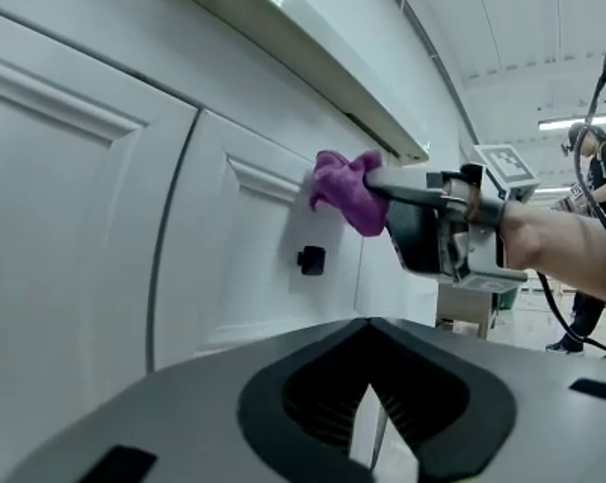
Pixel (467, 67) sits 67.7 inches from the camera.
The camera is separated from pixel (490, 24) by 43.5 inches.
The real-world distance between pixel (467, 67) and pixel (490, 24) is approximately 25.0 inches.
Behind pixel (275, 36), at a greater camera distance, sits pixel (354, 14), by 30.2 inches.
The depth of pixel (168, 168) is 6.4 inches.
